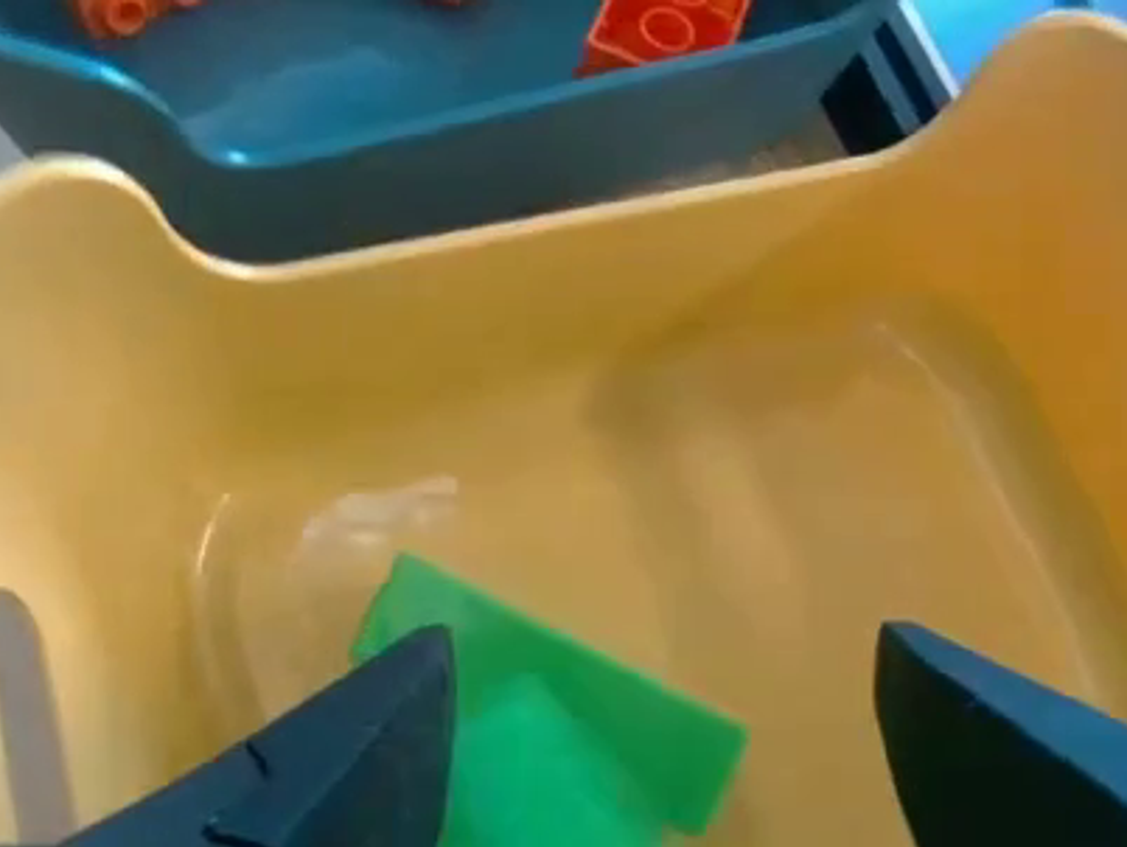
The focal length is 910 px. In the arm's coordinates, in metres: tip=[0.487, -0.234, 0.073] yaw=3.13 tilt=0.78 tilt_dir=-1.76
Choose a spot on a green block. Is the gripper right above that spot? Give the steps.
Green block: pixel (548, 758)
Spot straight below the gripper: (611, 722)
Gap right in the picture ≈ -0.010 m
Gap up in the picture ≈ -0.006 m
Picture right, in the arm's axes = (cos(yaw), sin(yaw)) = (cos(3.13), sin(3.13)) = (-1.000, 0.012)
Picture up, in the arm's axes = (-sin(yaw), cos(yaw)) = (-0.012, -1.000)
Move = gap right × picture right + gap up × picture up = -0.010 × (-1.000, 0.012) + (-0.006) × (-0.012, -1.000) = (0.010, 0.006) m
Target = tip + move = (0.487, -0.234) + (0.010, 0.006) = (0.497, -0.228) m
Distance to move = √(0.010² + 0.006²) = 0.012 m
Lined up (within 0.02 m)? 0.012 < 0.02, so yes
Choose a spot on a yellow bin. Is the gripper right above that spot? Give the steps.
Yellow bin: pixel (1021, 422)
Spot straight below the gripper: (611, 722)
Gap right in the picture ≈ 0.098 m
Gap up in the picture ≈ 0.072 m
Picture right, in the arm's axes = (cos(yaw), sin(yaw)) = (cos(3.13), sin(3.13)) = (-1.000, 0.012)
Picture up, in the arm's axes = (-sin(yaw), cos(yaw)) = (-0.012, -1.000)
Move = gap right × picture right + gap up × picture up = 0.098 × (-1.000, 0.012) + 0.072 × (-0.012, -1.000) = (-0.099, -0.071) m
Target = tip + move = (0.487, -0.234) + (-0.099, -0.071) = (0.388, -0.305) m
Distance to move = √((-0.099)² + (-0.071)²) = 0.122 m
Lined up (within 0.02 m)? 0.122 ≥ 0.02, so no
